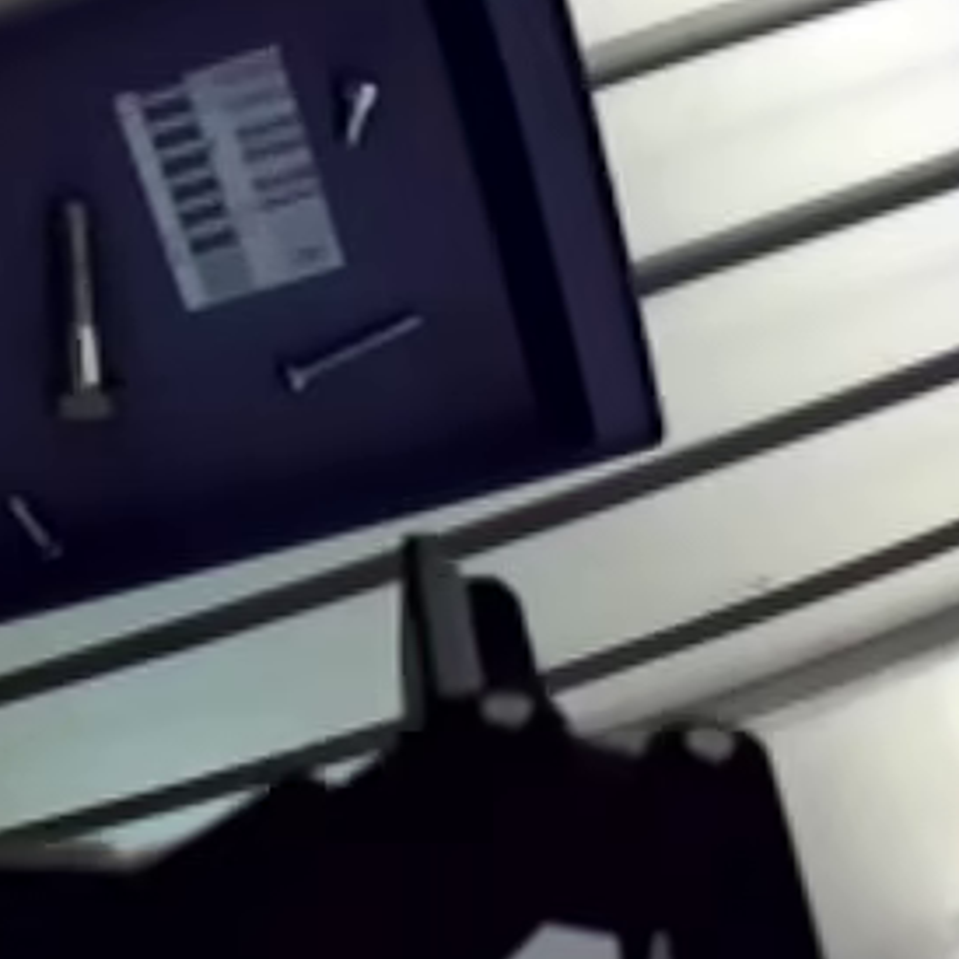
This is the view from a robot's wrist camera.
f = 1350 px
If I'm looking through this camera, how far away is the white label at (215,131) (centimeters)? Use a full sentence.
The range from the camera to the white label at (215,131) is 27.6 centimeters.

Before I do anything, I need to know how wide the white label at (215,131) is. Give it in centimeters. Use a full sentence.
The white label at (215,131) is roughly 3.5 centimeters across.

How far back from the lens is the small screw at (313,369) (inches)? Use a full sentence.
Looking through the camera, the small screw at (313,369) is about 11.6 inches away.

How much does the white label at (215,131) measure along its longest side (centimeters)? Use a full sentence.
The longest side of the white label at (215,131) is approximately 4.9 centimeters.

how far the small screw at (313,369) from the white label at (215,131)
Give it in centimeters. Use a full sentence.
The small screw at (313,369) and the white label at (215,131) are 5.6 centimeters apart.

